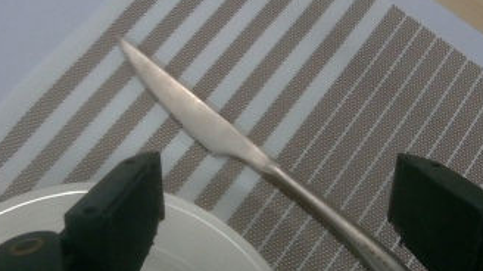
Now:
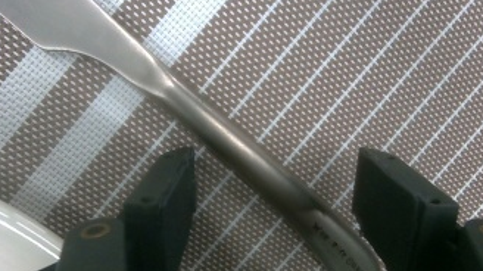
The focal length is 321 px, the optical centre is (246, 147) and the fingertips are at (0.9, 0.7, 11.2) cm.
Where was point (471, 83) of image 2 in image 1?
[463, 130]
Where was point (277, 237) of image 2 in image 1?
[342, 258]
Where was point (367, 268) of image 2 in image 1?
out of view
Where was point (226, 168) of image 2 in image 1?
[307, 214]
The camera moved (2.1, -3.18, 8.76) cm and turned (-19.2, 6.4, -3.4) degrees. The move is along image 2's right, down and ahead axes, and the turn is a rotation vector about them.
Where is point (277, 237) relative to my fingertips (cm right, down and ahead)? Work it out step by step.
In image 1: (342, 258)
Lens distortion: small
Without the rotation = (342, 258) rotated by (19.2, -6.4, 3.4) degrees = (296, 149)
Shift in y = 149 - 237 = -88 px
Pixels from centre = 149 - 147 = 2 px
Depth = (focal length · move down - pixels from centre · move ahead) / shift = (321 · (-3.18) - 2 · 8.76) / (-88) = (-1020.78 - 17.52) / (-88) = -1038.3 / (-88) = 11.8 cm
Right of the camera = (x - centre x) · depth / focal length = (277 - 246) · 11.8 / 321 = 1.1 cm
Down from the camera = (y - centre y) · depth / focal length = (237 - 147) · 11.8 / 321 = 3.3 cm
From the fingertips = (right, down, depth) - fingertips = (1.1, 3.3, 11.8) - (0.9, 0.7, 11.2) = (0.2, 2.6, 0.6) cm
Between the fingers? no
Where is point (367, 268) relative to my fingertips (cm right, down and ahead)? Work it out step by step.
In image 1: out of view, so can't triangulate
Estimated depth ≈ 11.8 cm
Right of the camera = (x - centre x) · depth / focal length = (367 - 246) · 11.8 / 321 = 4.4 cm
Down from the camera = (y - centre y) · depth / focal length = (268 - 147) · 11.8 / 321 = 4.4 cm
From the fingertips = (right, down, depth) - fingertips = (4.4, 4.4, 11.8) - (0.9, 0.7, 11.2) = (3.5, 3.7, 0.6) cm
Between the fingers? no
